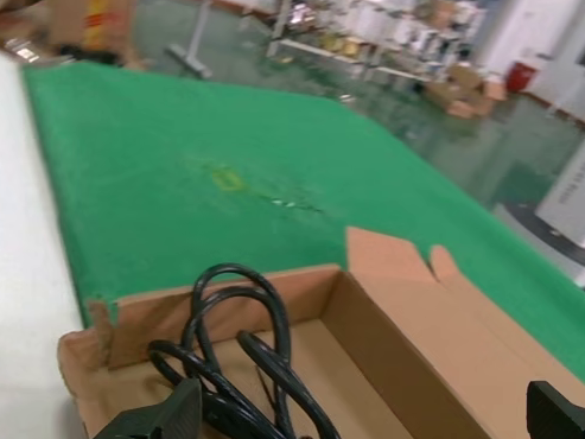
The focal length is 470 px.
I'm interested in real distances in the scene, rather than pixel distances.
measured distance the spot at x=463, y=156 to the spot at x=337, y=78:
1.40 meters
camera distance the spot at x=425, y=27 minus the spot at x=355, y=358:
4.20 meters
camera depth of the spot at x=337, y=78:
4.21 meters
camera range to the spot at x=463, y=156:
3.50 meters
depth to the spot at x=497, y=336:
0.45 meters
